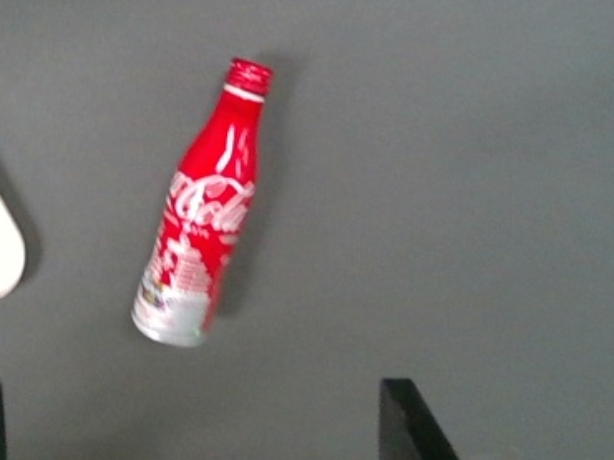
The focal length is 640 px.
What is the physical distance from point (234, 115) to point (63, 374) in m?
0.235

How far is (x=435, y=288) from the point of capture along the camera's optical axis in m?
0.468

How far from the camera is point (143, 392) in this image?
0.472 metres

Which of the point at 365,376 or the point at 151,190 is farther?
the point at 365,376

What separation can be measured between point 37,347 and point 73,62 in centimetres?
20.9

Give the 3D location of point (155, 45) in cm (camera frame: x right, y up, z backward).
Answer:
(-10.0, 12.1, -40.5)

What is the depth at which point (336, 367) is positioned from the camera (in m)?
0.479

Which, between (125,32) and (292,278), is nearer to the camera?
(125,32)

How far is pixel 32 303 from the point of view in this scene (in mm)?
446

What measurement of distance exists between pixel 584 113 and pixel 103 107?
0.320 meters

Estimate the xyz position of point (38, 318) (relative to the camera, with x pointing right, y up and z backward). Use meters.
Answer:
(-0.194, -0.064, -0.450)

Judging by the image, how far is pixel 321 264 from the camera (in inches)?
17.95

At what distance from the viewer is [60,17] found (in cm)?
39.4

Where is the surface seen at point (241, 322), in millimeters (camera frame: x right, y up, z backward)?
(-48, -66, -463)

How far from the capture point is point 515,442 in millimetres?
507

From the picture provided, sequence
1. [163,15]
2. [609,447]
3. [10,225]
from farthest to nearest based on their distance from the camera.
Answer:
[609,447] > [10,225] > [163,15]

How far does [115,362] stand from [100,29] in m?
0.238

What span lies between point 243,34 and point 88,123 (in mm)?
120

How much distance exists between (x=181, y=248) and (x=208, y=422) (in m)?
0.157

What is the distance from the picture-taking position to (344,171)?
43.9cm

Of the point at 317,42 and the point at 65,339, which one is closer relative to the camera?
the point at 317,42

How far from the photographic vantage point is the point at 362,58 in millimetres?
419

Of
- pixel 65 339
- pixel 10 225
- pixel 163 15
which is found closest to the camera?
pixel 163 15
